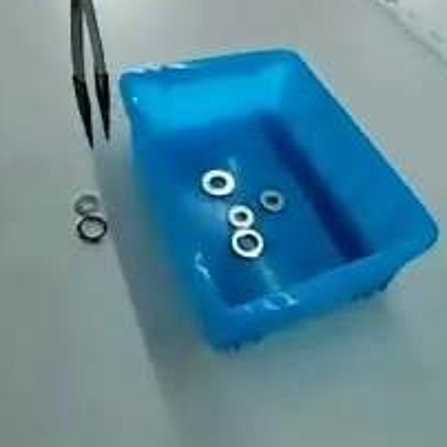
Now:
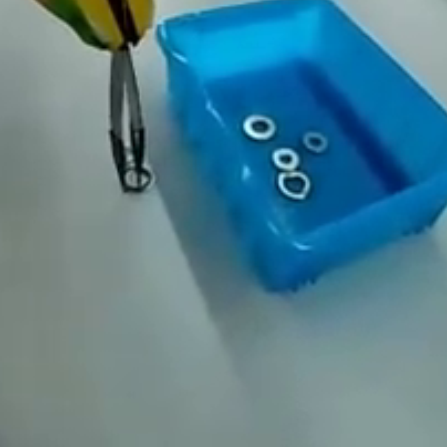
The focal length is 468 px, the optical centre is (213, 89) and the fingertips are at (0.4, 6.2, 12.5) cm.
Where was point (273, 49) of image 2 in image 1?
[237, 104]
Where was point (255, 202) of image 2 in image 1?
[204, 265]
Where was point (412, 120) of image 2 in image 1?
[370, 186]
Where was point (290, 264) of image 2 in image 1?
[233, 331]
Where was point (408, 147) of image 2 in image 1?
[364, 210]
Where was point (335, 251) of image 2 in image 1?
[281, 317]
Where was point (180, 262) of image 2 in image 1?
[130, 315]
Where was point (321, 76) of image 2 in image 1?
[285, 131]
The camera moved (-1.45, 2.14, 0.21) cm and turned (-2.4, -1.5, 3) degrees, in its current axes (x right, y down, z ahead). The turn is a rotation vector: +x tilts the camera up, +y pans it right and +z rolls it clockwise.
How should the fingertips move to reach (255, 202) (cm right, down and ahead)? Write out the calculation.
Match in image 1: (204, 265)
Lens distortion: too large to triangulate
Estimated depth ~ 18.6 cm
Right of the camera = (x - centre x) * depth / focal length = (255 - 213) * 18.6 / 468 = 1.7 cm
Down from the camera = (y - centre y) * depth / focal length = (202 - 89) * 18.6 / 468 = 4.5 cm
Offset = (right, down, depth) - fingertips = (1.7, 4.5, 18.6) - (0.4, 6.2, 12.5) = (1.3, -1.7, 6.1) cm
If I closed now, would that point be between the fingertips? no
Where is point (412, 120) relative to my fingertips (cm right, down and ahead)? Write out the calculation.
Match in image 1: (370, 186)
Lens distortion: too large to triangulate
Estimated depth ~ 24.5 cm
Right of the camera ~ 11.2 cm
Down from the camera ~ 1.7 cm
Offset = (right, down, depth) - fingertips = (11.2, 1.7, 24.5) - (0.4, 6.2, 12.5) = (10.8, -4.5, 12.0) cm
If I closed now, would that point be between the fingertips? no
